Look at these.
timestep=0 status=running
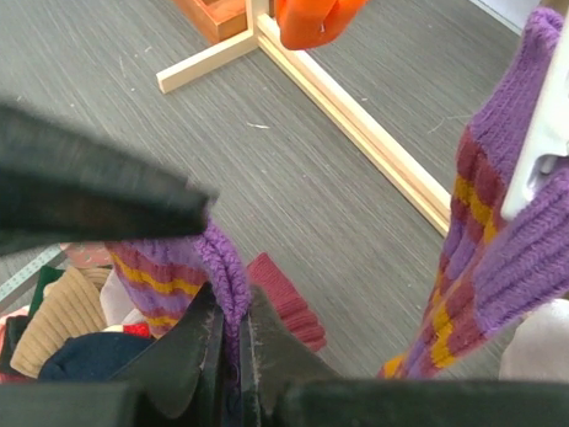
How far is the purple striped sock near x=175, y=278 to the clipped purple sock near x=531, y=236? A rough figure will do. About 97 mm
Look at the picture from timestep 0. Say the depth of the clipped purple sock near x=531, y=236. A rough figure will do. About 107 mm
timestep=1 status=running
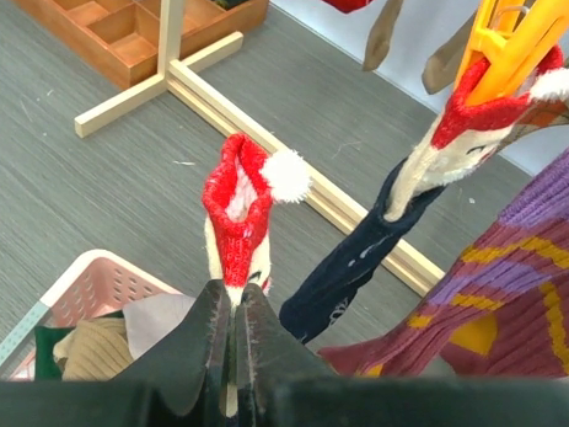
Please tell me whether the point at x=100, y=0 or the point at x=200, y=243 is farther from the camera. The point at x=100, y=0
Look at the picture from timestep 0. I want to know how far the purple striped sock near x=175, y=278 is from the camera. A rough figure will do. About 159 mm
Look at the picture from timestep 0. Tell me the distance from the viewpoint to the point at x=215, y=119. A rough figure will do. About 595 mm
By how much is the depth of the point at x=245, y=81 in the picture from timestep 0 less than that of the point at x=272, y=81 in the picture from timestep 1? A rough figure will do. 97 mm
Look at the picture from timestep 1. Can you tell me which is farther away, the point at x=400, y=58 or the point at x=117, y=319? The point at x=400, y=58
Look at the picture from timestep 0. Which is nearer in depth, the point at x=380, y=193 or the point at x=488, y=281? The point at x=488, y=281
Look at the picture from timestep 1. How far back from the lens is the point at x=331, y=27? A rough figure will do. About 802 mm
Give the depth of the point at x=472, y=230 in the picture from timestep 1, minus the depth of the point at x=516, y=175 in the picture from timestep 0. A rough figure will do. 544 mm
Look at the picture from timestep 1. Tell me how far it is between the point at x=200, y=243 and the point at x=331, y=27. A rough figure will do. About 425 mm
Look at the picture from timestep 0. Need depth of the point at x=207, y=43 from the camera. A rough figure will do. About 657 mm
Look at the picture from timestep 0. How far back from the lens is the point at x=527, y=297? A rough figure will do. About 111 mm
